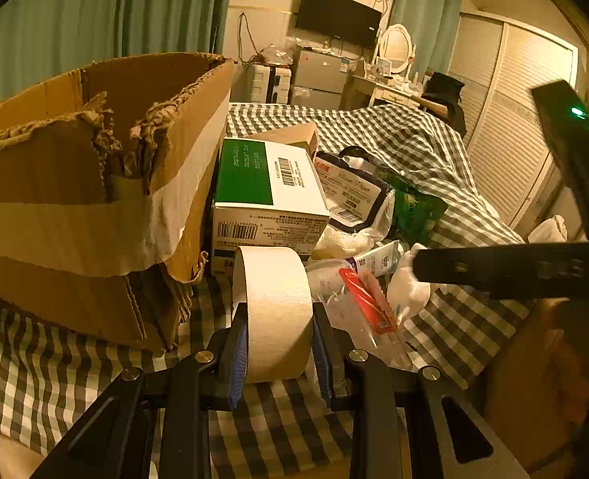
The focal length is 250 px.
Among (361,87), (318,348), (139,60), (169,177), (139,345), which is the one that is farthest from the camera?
(361,87)

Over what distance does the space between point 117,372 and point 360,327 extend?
162 mm

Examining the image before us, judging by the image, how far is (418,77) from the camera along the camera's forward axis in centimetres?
168.8

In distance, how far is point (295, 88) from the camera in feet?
4.727

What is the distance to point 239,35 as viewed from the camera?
1.309 meters

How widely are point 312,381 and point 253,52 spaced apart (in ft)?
6.585

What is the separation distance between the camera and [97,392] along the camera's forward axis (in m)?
0.095

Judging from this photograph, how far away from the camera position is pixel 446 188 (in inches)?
11.46

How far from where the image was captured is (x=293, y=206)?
0.497 feet

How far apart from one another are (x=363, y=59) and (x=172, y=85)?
6.708 feet

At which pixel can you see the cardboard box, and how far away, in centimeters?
(89, 198), 4.8 centimeters

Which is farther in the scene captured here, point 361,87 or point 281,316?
point 361,87

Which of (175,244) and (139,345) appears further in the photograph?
(139,345)

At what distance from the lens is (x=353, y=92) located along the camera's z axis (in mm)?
1614

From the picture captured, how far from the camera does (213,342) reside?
0.086m

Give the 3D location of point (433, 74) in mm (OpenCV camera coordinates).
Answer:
(1314, -1522, 1604)

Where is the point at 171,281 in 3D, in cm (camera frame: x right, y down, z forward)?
(-4.8, 1.6, 8.7)

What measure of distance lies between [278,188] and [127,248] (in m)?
0.110
